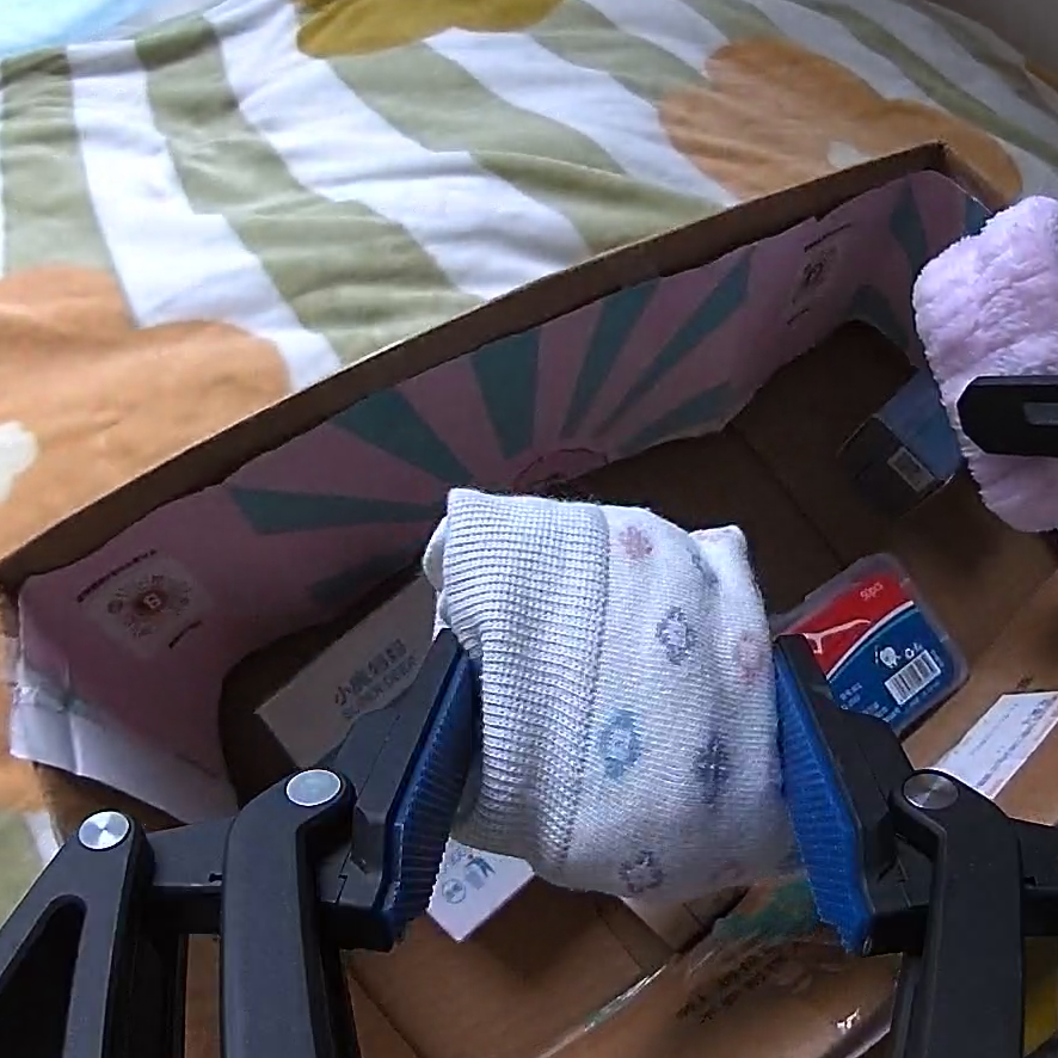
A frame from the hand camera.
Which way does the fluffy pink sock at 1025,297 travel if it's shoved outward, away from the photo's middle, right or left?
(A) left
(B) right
(B) right
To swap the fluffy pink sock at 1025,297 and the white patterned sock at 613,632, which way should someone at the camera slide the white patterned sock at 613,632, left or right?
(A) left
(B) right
(B) right
